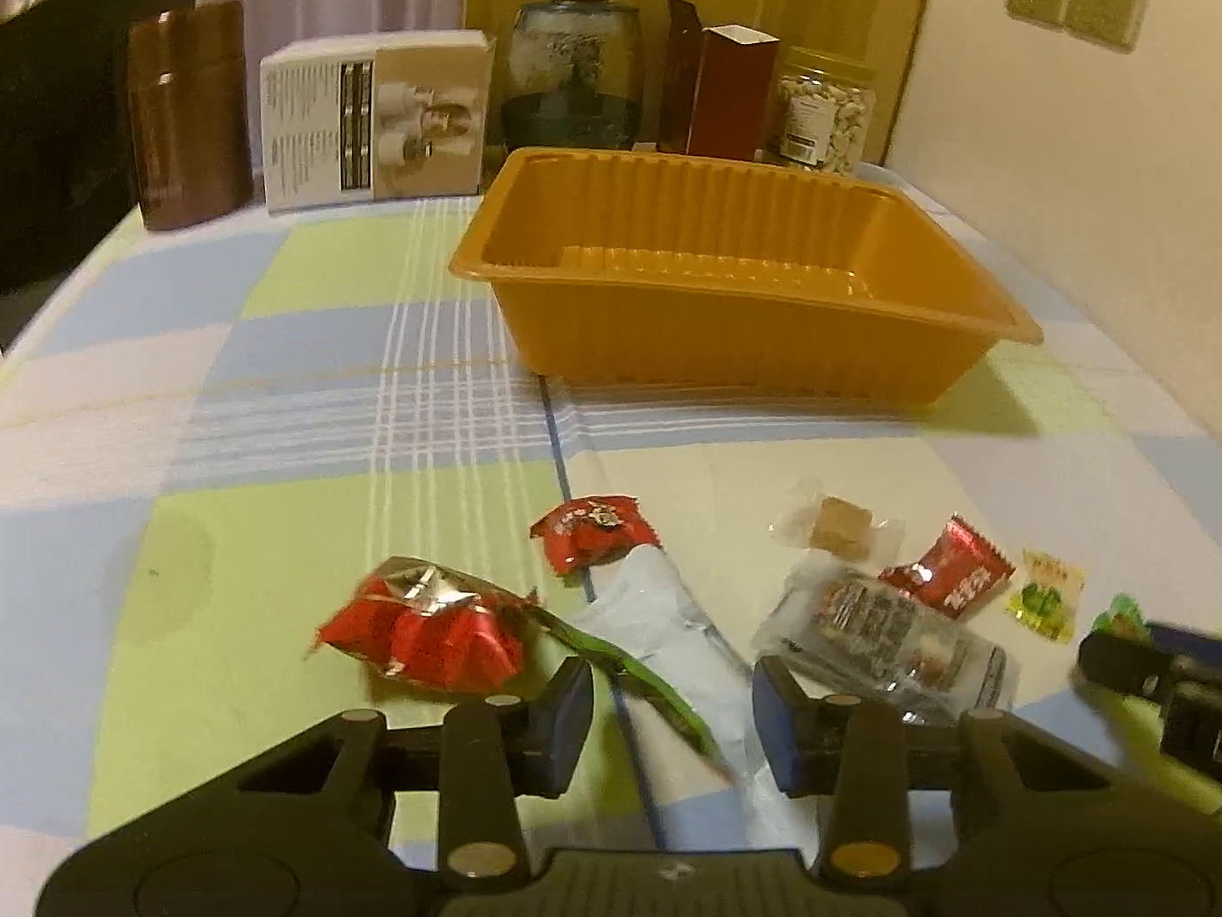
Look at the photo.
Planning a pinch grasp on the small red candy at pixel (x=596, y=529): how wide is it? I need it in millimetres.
25 mm
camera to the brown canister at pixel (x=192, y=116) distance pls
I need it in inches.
13.6 in
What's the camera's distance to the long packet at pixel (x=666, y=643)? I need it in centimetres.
19.9 cm
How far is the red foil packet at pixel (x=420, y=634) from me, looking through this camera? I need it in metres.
0.171 m
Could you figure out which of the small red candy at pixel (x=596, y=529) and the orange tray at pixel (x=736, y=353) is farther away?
the orange tray
